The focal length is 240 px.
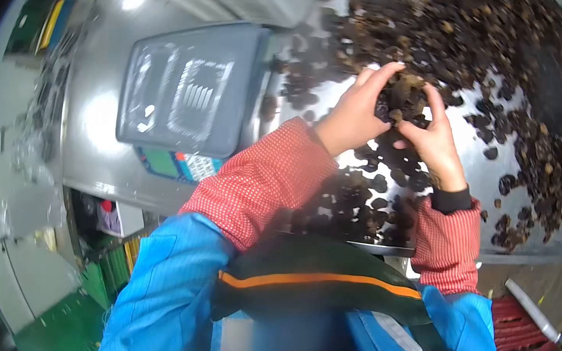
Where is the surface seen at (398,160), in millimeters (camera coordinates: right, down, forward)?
(234, -33, 435)

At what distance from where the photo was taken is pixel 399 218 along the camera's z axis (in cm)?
44.9

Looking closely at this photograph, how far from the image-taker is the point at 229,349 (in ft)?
0.428

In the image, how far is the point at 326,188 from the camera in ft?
1.548

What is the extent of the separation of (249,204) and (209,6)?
1.329ft

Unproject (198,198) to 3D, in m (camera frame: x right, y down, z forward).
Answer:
(-0.108, 0.028, 0.295)

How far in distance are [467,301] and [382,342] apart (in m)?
0.173

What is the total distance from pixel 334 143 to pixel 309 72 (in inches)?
9.58

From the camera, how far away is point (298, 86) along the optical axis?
1.484 feet

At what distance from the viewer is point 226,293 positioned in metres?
0.198

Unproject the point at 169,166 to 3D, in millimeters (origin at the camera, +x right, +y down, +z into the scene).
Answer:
(-255, -24, 497)

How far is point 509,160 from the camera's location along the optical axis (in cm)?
34.6

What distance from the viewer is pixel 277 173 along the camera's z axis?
0.285 m

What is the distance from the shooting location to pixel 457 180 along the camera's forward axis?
247 mm

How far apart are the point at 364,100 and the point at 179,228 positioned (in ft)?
0.872

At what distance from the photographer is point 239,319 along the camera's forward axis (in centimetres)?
15.2

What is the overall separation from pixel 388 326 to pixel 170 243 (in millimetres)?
234

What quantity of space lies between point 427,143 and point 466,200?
10.0cm
